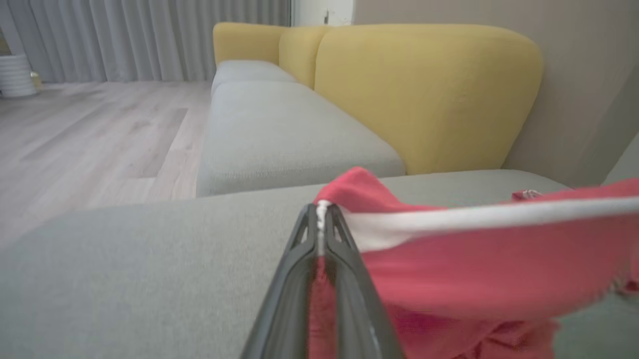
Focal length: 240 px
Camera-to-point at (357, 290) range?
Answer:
approx. 6.6 centimeters
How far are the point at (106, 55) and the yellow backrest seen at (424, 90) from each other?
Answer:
approx. 376.1 centimeters
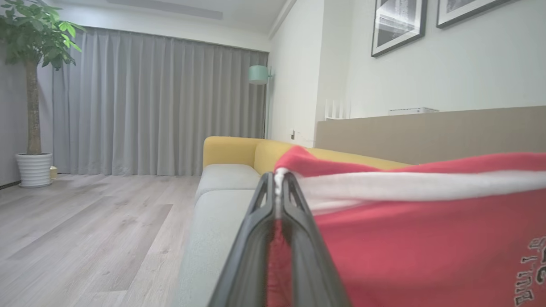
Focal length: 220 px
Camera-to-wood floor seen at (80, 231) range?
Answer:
approx. 145.9 centimeters
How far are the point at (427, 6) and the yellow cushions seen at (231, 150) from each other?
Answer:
approx. 222.8 centimeters
